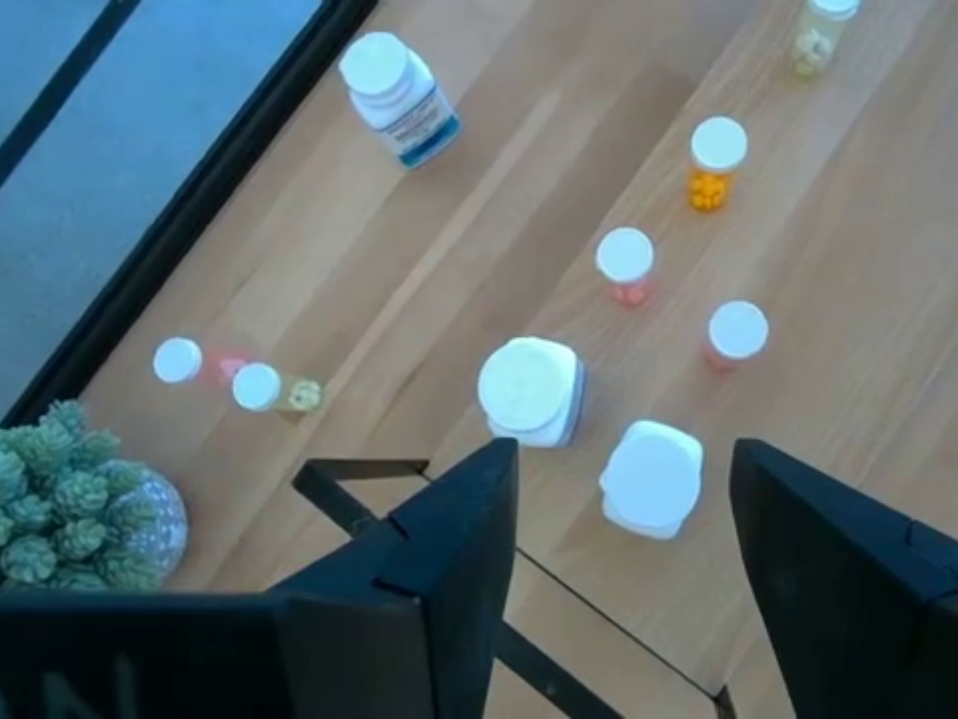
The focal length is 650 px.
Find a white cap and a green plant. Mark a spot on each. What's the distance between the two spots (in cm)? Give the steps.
White cap: pixel (719, 140), depth ≈ 31.1 cm
Green plant: pixel (30, 518), depth ≈ 31.7 cm
Difference in the image plane ≈ 38.7 cm
Depth difference = 31.7 - 31.1 = 0.6 cm
Distance = √(difference in the image plane² + depth difference²) = √(38.7² + 0.6²) = 38.7 cm
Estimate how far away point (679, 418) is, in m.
0.354
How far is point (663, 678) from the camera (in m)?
0.374
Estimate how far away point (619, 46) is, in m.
0.440
